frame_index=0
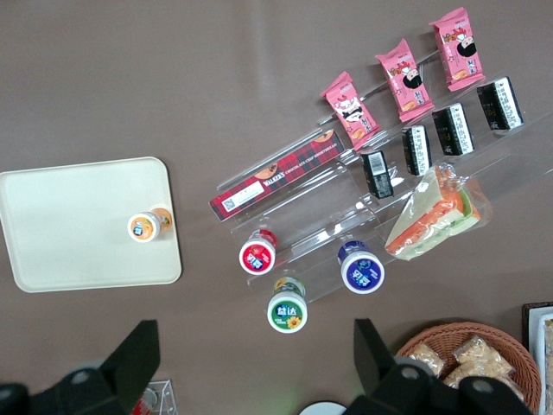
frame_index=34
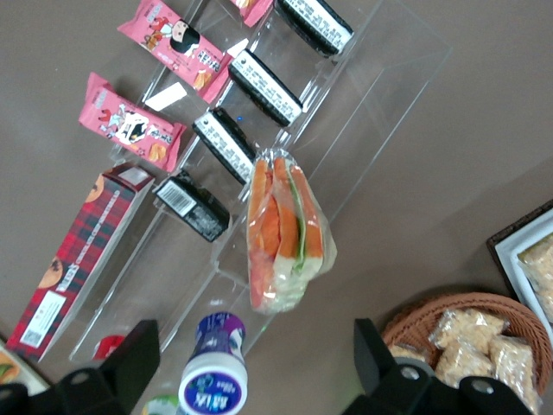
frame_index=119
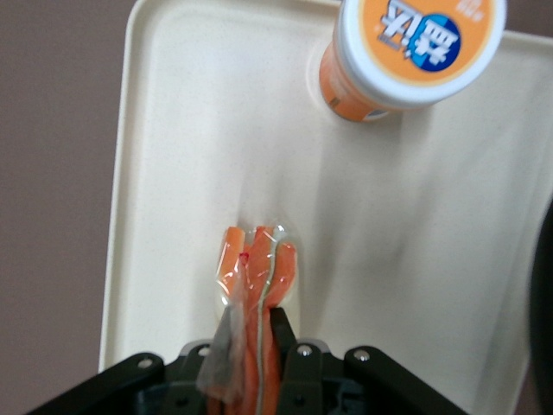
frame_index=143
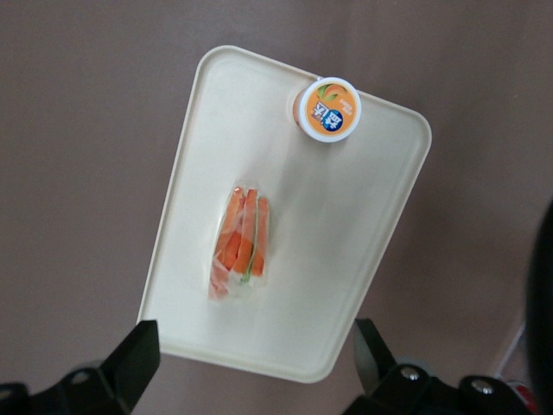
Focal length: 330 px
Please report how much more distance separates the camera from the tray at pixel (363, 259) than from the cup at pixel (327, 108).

About 137 millimetres.

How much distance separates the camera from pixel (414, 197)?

About 399 millimetres.

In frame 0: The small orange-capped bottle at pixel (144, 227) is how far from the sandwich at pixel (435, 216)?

About 480 millimetres.

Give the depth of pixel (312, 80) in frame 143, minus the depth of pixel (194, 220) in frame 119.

151 millimetres.

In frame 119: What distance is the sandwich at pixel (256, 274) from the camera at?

About 162 millimetres.

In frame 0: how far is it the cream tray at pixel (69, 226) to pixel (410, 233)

About 673 millimetres.

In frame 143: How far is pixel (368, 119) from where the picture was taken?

About 368 millimetres.

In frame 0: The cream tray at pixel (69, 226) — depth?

About 701 millimetres.

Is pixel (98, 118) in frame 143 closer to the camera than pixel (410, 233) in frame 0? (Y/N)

Y.

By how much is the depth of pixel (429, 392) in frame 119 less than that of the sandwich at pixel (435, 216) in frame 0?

327 millimetres.

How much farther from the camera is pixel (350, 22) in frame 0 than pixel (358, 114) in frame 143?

318 millimetres.

